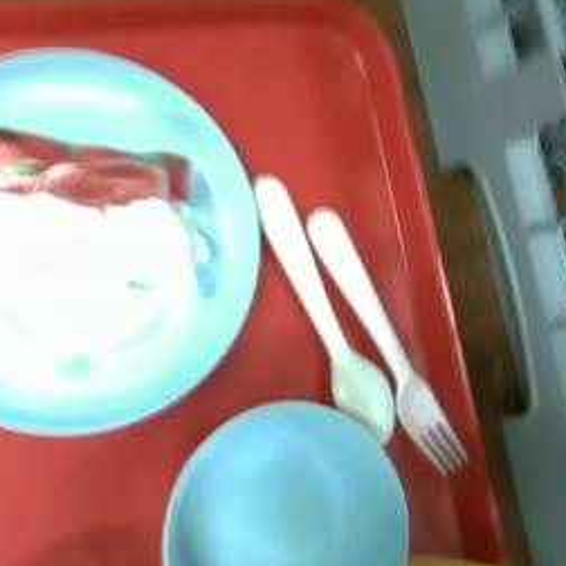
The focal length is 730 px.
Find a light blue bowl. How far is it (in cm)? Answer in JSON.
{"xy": [286, 524], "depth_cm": 37.0}
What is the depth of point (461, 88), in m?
0.418
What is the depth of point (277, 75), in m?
0.415
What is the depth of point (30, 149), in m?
0.333
